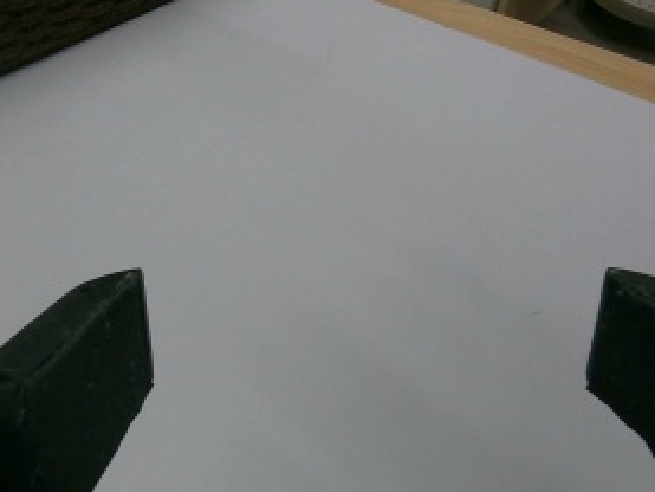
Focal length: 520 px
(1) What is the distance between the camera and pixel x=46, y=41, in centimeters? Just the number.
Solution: 39.4
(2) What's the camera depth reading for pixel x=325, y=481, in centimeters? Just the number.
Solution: 19.7
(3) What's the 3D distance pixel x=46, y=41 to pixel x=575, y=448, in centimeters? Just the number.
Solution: 43.9
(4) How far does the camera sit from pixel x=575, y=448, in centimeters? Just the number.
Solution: 20.6
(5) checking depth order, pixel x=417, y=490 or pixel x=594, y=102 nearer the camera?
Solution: pixel x=417, y=490
